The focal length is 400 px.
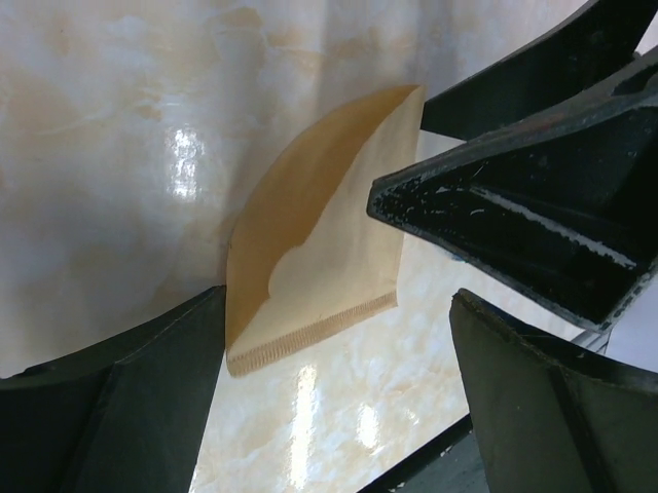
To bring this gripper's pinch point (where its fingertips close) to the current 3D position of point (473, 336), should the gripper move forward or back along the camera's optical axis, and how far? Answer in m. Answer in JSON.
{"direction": "back", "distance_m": 0.027}

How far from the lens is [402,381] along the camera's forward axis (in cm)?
25.9

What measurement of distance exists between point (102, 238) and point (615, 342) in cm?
82.3

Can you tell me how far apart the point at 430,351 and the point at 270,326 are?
0.155 meters

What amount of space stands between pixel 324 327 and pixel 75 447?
124mm

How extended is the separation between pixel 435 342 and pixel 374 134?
0.542ft

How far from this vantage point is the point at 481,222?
0.405 ft

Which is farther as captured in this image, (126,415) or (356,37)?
(356,37)

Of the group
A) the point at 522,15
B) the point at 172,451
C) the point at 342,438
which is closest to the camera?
the point at 172,451

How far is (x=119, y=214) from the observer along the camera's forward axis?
0.395ft

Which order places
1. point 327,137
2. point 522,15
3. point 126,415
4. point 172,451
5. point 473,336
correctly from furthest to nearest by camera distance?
point 522,15, point 327,137, point 473,336, point 172,451, point 126,415

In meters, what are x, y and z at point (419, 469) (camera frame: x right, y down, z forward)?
(0.066, 0.172, 0.308)

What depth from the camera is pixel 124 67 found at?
0.368ft

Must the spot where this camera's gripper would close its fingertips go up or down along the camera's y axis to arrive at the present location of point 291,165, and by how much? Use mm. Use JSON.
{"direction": "up", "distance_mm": 50}

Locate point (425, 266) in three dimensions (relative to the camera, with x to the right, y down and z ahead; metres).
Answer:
(0.055, 0.012, 0.245)

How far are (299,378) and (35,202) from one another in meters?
0.131

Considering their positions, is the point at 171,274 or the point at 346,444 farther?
the point at 346,444

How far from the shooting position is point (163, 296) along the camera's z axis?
0.448 ft

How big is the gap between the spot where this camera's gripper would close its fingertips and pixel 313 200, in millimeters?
38

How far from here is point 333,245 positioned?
0.167 m

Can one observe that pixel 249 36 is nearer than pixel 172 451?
No

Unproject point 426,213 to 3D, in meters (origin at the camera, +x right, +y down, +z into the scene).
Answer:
(0.029, -0.011, 0.129)

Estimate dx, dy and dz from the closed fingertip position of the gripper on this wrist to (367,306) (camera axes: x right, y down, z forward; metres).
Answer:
(0.016, 0.011, 0.058)

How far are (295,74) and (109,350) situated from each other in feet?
0.372

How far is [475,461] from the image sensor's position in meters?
0.381

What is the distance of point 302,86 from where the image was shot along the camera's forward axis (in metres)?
0.154

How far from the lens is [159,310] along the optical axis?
13.7 centimetres
